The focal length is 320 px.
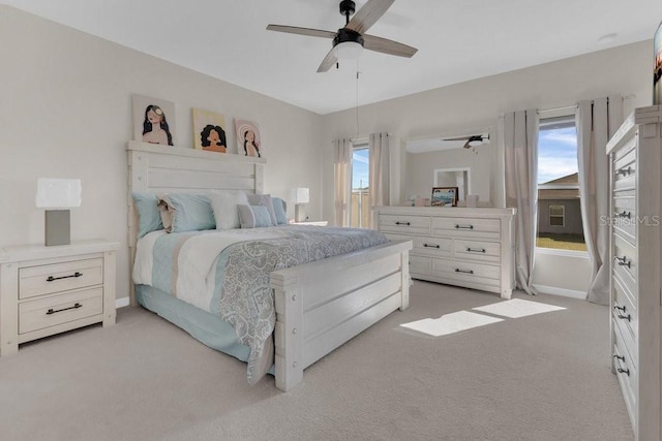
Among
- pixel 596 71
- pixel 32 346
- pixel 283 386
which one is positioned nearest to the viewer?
pixel 283 386

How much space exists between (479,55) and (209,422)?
398 cm

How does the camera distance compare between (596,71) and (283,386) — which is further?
(596,71)

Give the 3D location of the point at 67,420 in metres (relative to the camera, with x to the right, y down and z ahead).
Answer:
(-1.27, 0.97, 1.54)

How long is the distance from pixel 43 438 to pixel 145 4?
291 cm

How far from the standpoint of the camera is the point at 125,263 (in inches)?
128

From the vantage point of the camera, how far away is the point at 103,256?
2.67 meters

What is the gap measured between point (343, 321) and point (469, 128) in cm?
320

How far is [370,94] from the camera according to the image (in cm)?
464

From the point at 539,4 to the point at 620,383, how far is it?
2.74 meters

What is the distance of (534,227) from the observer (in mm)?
3686

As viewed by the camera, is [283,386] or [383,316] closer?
[283,386]

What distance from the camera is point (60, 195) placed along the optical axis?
2.49m

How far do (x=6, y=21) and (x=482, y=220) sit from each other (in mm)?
4755

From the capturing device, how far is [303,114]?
17.4 ft

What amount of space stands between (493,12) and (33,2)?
12.2 feet

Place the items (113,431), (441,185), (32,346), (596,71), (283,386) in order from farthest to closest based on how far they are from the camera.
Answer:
(441,185) → (596,71) → (32,346) → (283,386) → (113,431)

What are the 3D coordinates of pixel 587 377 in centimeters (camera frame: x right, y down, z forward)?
(154, 95, 191)

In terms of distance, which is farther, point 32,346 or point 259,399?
point 32,346

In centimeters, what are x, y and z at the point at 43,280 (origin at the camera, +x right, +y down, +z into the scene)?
(-213, 45, 237)

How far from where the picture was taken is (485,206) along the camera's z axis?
4.05 m

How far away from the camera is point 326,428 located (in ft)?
4.95

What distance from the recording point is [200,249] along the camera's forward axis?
2367mm
